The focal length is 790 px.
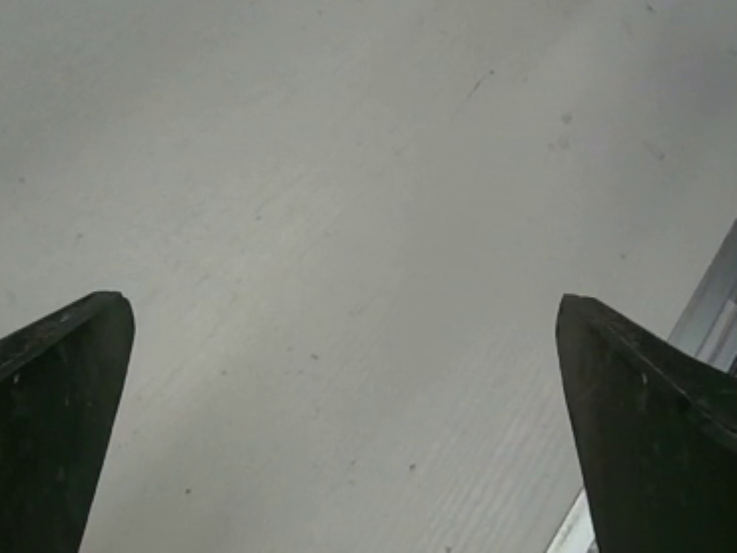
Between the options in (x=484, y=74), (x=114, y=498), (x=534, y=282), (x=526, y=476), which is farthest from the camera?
(x=484, y=74)

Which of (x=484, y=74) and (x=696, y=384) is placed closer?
(x=696, y=384)

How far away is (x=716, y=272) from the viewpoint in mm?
411

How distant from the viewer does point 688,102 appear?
44.1cm

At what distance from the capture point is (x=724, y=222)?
16.60 inches

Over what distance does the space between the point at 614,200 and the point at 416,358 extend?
140mm

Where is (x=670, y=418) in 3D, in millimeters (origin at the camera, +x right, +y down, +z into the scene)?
(36, 17, 96)

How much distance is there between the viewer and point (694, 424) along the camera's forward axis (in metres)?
0.089

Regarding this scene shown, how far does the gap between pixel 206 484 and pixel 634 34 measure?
0.338 meters

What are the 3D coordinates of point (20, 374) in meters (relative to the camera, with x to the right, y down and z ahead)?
(-0.047, 0.013, 0.107)

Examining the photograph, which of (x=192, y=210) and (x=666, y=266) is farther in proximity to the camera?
(x=666, y=266)

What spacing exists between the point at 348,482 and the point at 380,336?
0.067m

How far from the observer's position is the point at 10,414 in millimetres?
104

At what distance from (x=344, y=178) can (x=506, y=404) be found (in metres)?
0.134

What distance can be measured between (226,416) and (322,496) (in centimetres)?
5.4

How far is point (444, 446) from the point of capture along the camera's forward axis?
1.183ft

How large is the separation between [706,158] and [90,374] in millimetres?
388

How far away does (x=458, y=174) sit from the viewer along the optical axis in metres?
0.402

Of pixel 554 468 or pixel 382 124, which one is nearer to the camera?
pixel 554 468

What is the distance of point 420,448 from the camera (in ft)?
1.176

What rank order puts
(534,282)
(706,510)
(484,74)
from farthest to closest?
(484,74) > (534,282) > (706,510)

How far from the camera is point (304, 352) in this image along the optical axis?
0.362m

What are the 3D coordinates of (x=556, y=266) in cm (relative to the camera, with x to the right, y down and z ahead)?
(9.5, -0.5, 39.6)
